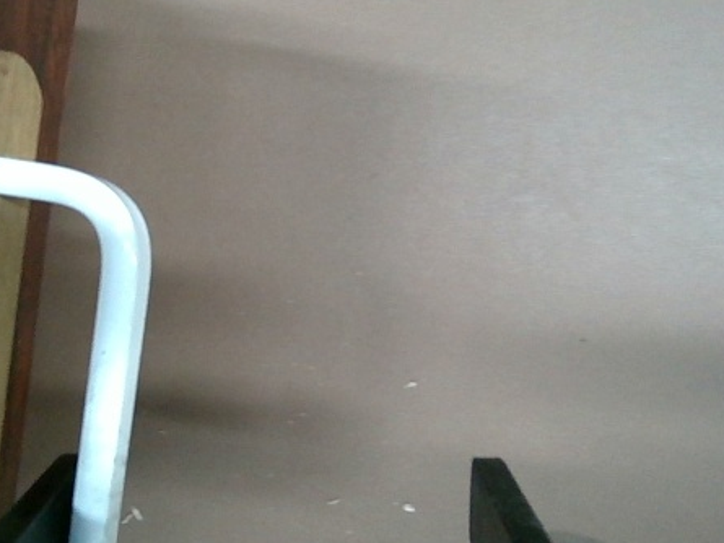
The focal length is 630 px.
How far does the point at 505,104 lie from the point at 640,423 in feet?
0.493

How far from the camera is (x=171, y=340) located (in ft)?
0.892

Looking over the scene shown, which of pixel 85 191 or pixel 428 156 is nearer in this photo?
pixel 85 191

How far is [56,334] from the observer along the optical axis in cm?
26.9

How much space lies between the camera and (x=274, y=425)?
276 mm

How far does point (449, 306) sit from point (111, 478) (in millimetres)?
176

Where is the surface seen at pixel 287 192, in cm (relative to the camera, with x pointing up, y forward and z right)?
(3.4, 27.0, -3.2)

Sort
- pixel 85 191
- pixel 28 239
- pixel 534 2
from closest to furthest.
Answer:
pixel 85 191
pixel 28 239
pixel 534 2

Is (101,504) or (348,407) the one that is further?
(348,407)

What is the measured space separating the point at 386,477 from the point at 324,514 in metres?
0.032

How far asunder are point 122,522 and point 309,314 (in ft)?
0.411

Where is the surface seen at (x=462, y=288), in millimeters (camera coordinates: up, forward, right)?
(-7, 276, 43)

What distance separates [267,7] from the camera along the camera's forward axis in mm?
263

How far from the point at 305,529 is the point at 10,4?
0.234 metres

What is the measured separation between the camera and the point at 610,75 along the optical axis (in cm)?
27.2

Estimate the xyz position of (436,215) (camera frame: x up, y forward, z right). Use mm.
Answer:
(24, 273, 32)

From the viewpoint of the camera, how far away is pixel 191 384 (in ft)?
0.897

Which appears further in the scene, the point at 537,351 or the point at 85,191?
the point at 537,351

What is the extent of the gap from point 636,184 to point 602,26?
0.069 meters

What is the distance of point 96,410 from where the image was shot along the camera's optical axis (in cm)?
12.3

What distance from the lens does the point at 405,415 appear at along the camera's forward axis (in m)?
0.279

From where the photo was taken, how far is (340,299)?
10.78 inches

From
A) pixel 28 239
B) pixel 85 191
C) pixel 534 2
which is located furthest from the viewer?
pixel 534 2
